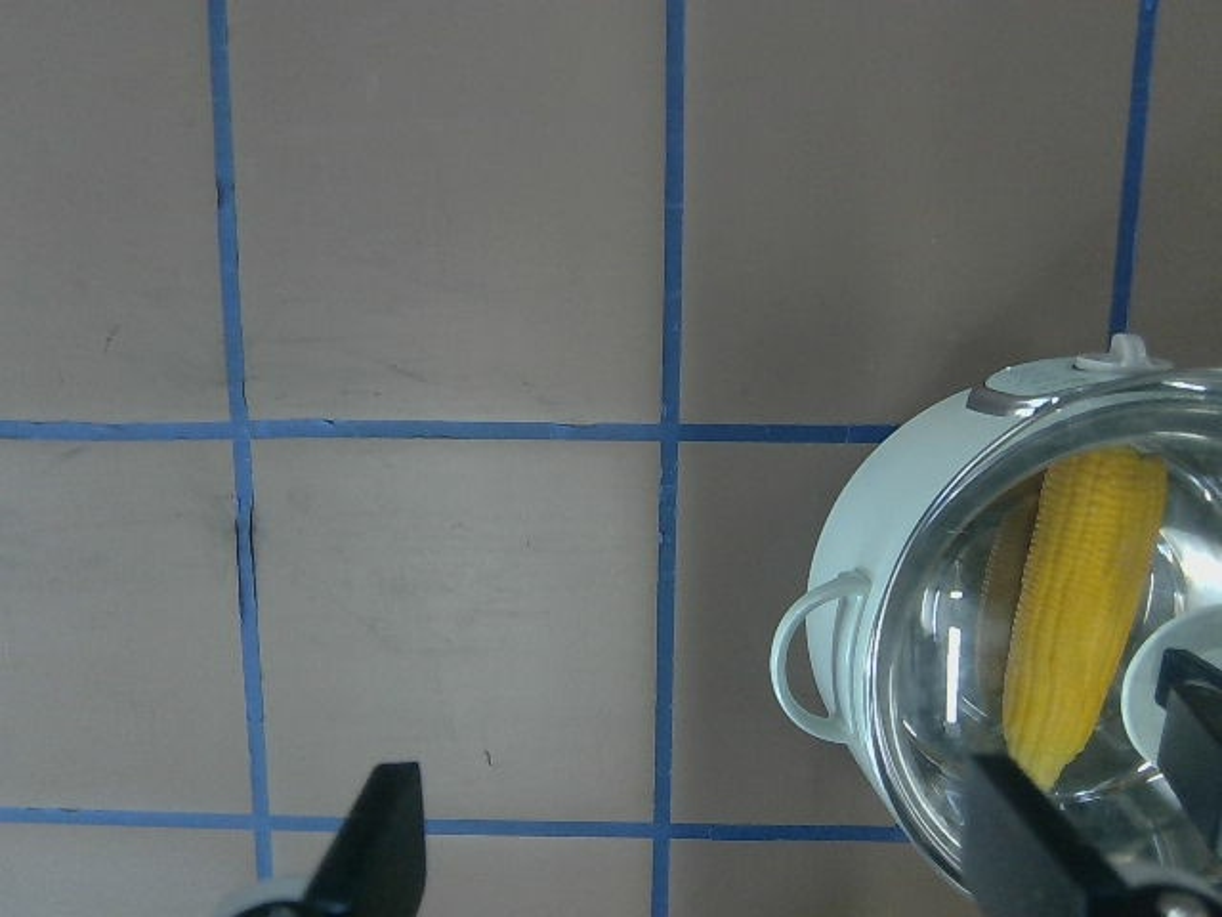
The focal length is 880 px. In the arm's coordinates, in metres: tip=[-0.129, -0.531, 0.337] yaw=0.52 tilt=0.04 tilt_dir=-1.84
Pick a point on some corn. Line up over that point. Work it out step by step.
Corn: pixel (1104, 495)
Going straight down, the gripper lands at: (657, 481)
Error right in the picture ≈ 0.199 m
Error up in the picture ≈ 0.008 m
Picture right, in the arm's axes = (cos(yaw), sin(yaw)) = (cos(0.52), sin(0.52)) = (0.868, 0.497)
Picture up, in the arm's axes = (-sin(yaw), cos(yaw)) = (-0.497, 0.868)
Move = error right · picture right + error up · picture up = 0.199 · (0.868, 0.497) + 0.008 · (-0.497, 0.868) = (0.169, 0.106) m
Target = tip + move = (-0.129, -0.531) + (0.169, 0.106) = (0.040, -0.425) m
Distance to move = √(0.169² + 0.106²) = 0.199 m
Lined up before moving (within 0.02 m)? 0.199 ≥ 0.02, so no
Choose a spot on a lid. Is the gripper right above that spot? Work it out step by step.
Lid: pixel (951, 698)
Going straight down, the gripper lands at: (657, 481)
Error right in the picture ≈ 0.149 m
Error up in the picture ≈ -0.105 m
Picture right, in the arm's axes = (cos(yaw), sin(yaw)) = (cos(0.52), sin(0.52)) = (0.868, 0.497)
Picture up, in the arm's axes = (-sin(yaw), cos(yaw)) = (-0.497, 0.868)
Move = error right · picture right + error up · picture up = 0.149 · (0.868, 0.497) + (-0.105) · (-0.497, 0.868) = (0.182, -0.017) m
Target = tip + move = (-0.129, -0.531) + (0.182, -0.017) = (0.053, -0.548) m
Distance to move = √(0.182² + (-0.017)²) = 0.183 m
Lined up (within 0.02 m)? 0.183 ≥ 0.02, so no
